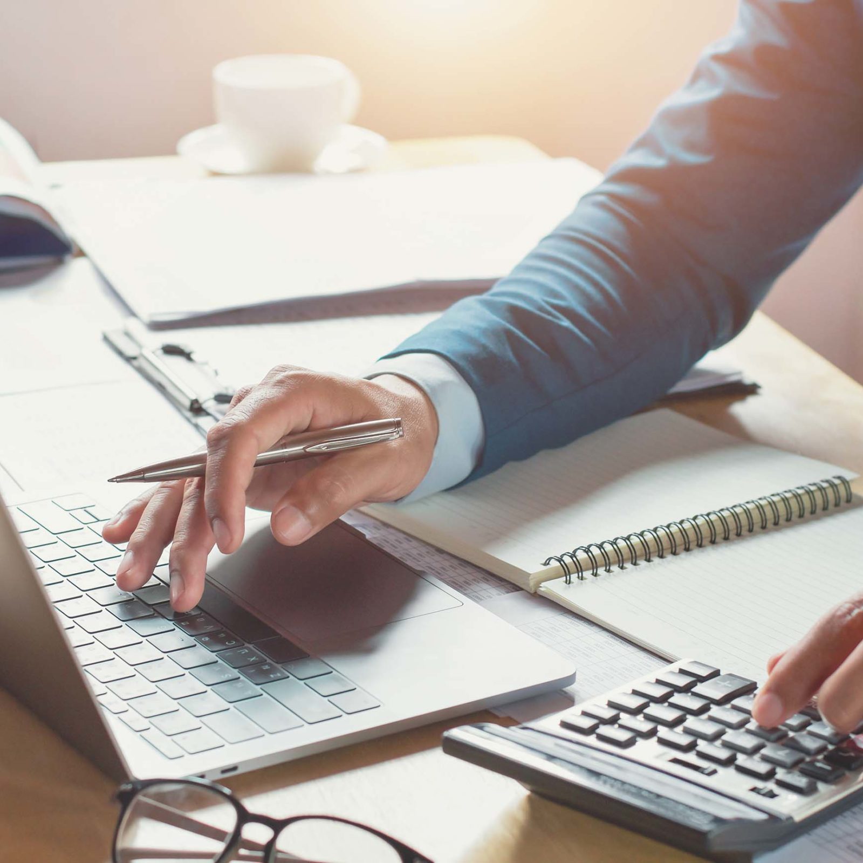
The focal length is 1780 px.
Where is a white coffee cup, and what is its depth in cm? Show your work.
Pixel: (284, 106)
Edges: (217, 111), (358, 103)
Apparent size = √((358 - 217)² + (111 - 103)²) = 141 px
Real size ≈ 10.8 cm
Depth = focal length × real size / apparent size = 1780 × 10.8 / 141 = 136.3 cm
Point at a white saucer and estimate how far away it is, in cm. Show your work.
Pixel: (329, 162)
Edges: (177, 151), (386, 151)
Apparent size = 386 - 177 = 209 px
Real size ≈ 16.4 cm
Depth = focal length × real size / apparent size = 1780 × 16.4 / 209 = 139.7 cm
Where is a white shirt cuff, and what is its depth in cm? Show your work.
Pixel: (450, 418)
Edges: (422, 352), (460, 481)
Apparent size = √((460 - 422)² + (481 - 352)²) = 134 px
Real size ≈ 6.7 cm
Depth = focal length × real size / apparent size = 1780 × 6.7 / 134 = 89.0 cm
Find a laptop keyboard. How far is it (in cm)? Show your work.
Pixel: (172, 647)
Edges: (9, 510), (300, 727)
Apparent size = √((300 - 9)² + (727 - 510)²) = 363 px
Real size ≈ 14.4 cm
Depth = focal length × real size / apparent size = 1780 × 14.4 / 363 = 70.6 cm
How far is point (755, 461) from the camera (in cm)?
90.8
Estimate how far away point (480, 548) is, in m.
0.807
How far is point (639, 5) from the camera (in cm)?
180.7
